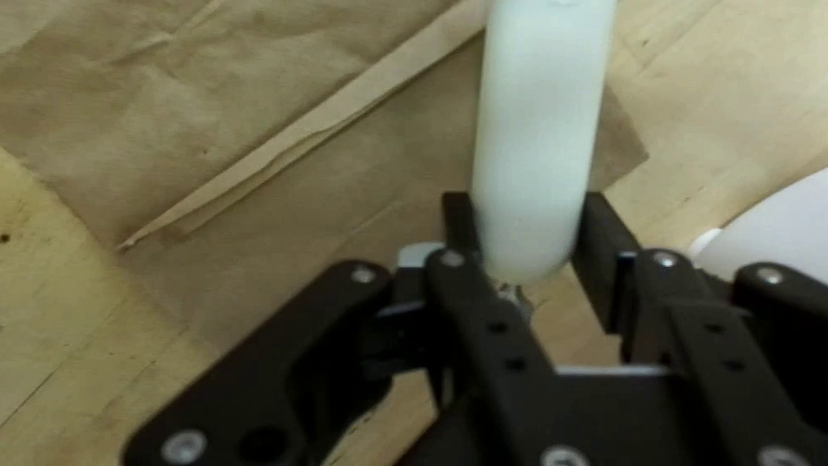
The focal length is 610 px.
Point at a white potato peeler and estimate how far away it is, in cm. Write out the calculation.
Pixel: (550, 58)
Edge pixels: (482, 62), (603, 81)
Size in the image = √((603 − 482)² + (81 − 62)²) = 122 px
Physical size ≈ 2.9 cm
Distance from the camera = focal length × physical size / size in the image = 610 × 2.9 / 122 = 14.5 cm
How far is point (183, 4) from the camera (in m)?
0.180
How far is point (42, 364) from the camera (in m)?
0.225
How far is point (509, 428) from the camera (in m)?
0.074
